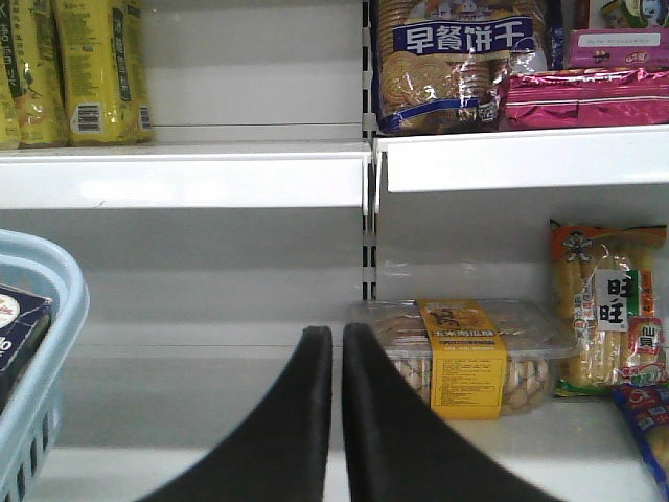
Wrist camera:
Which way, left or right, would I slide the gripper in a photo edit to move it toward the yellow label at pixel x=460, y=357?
Right
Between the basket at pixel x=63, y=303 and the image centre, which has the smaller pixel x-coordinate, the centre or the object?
The object
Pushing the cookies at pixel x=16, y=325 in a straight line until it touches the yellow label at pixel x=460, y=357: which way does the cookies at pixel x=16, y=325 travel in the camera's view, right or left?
Right
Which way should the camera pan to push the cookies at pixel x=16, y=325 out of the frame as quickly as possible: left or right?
Right
